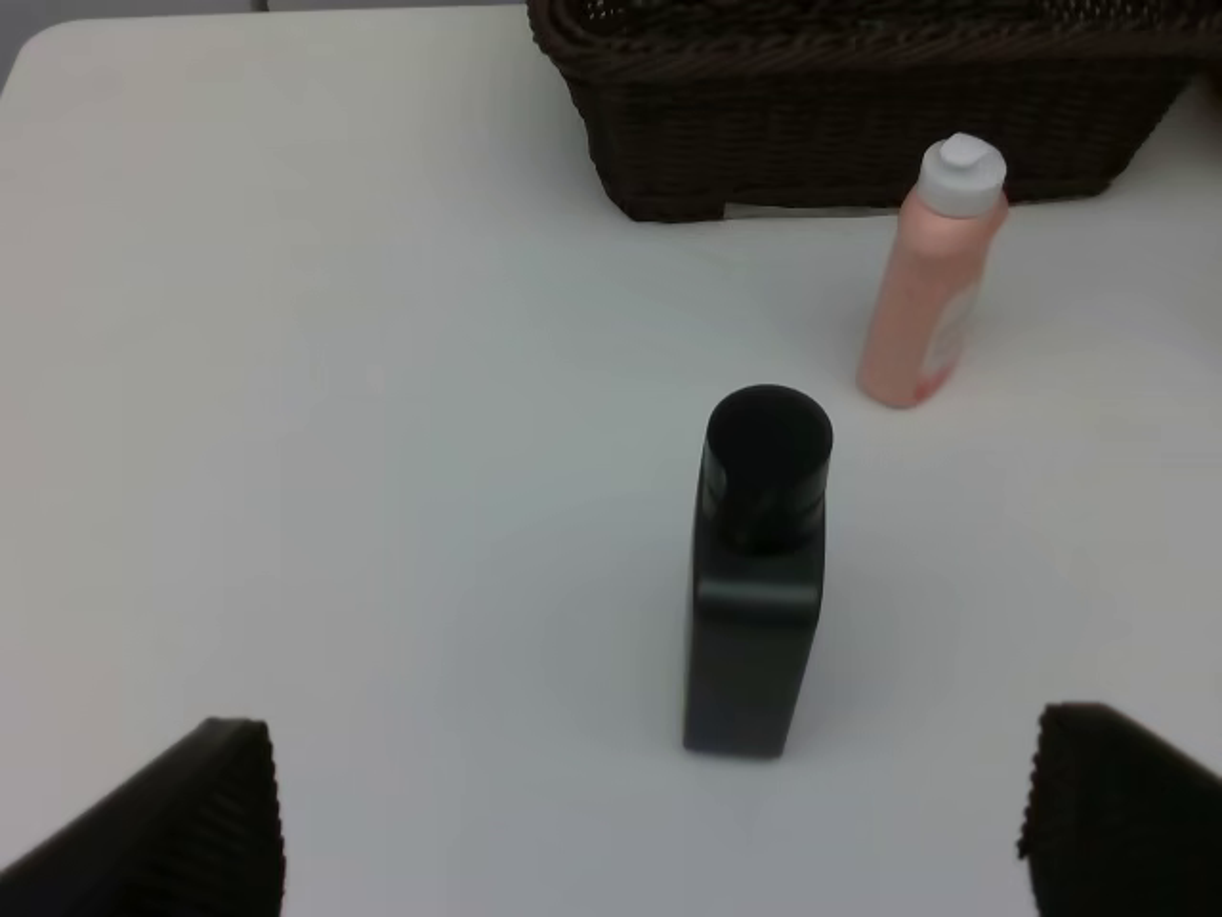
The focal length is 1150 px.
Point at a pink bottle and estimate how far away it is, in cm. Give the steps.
Position in the image: (932, 277)
Edges: (889, 257), (977, 286)
Size in pixels = sqrt((977 - 889)^2 + (286 - 257)^2) = 93 px
Actual size: about 3.3 cm
Depth = focal length * actual size / size in pixels = 1150 * 3.3 / 93 = 40.8 cm
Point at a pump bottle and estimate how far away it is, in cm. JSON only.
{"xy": [758, 593], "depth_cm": 29.3}
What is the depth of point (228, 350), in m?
0.49
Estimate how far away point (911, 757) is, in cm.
37.9
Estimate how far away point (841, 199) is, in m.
0.53
